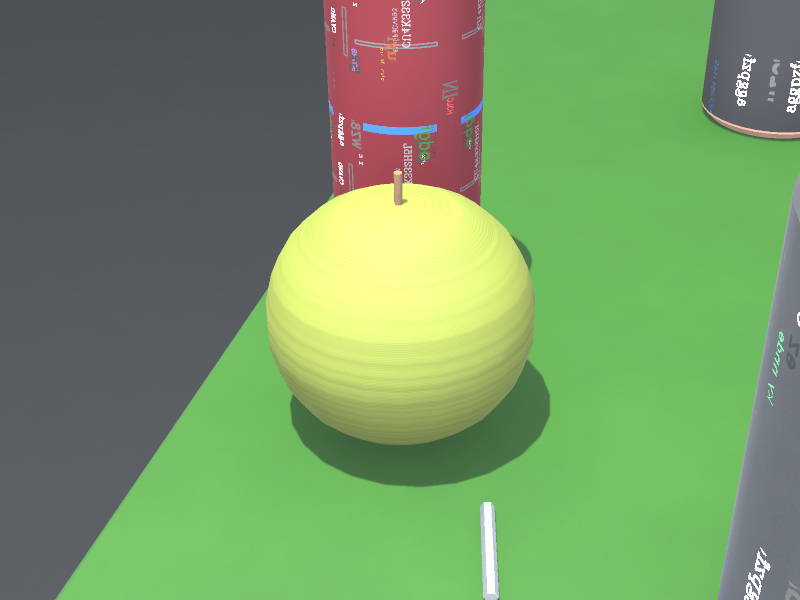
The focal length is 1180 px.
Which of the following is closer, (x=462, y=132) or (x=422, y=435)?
(x=422, y=435)

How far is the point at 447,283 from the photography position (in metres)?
0.332

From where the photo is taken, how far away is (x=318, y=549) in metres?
0.339

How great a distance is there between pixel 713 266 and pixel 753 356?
0.060 metres

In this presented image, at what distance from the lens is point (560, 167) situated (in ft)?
1.766

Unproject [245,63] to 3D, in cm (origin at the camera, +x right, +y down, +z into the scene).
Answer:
(-29.7, -45.4, 227.0)

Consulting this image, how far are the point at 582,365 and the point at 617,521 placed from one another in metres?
0.077

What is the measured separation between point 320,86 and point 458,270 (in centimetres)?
188.2

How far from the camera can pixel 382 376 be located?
13.11 inches

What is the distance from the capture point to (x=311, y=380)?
1.130 feet

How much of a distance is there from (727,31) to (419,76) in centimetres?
23.1

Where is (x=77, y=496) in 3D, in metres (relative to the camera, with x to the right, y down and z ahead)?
(-0.342, 0.208, 1.253)

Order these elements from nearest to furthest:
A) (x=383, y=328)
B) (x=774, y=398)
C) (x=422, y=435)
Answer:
1. (x=774, y=398)
2. (x=383, y=328)
3. (x=422, y=435)

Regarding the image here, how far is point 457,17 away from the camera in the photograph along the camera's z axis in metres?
0.370

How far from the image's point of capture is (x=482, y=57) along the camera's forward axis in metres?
0.393

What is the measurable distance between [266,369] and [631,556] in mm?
145

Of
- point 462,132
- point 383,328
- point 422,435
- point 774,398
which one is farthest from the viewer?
point 462,132

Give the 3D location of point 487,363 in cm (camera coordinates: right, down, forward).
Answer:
(2.5, 1.8, 34.0)

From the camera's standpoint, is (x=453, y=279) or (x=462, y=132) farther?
(x=462, y=132)

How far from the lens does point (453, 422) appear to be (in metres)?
0.349

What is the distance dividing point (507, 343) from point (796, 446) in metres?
0.111

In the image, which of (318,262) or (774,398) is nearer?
(774,398)

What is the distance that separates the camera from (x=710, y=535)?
13.41 inches
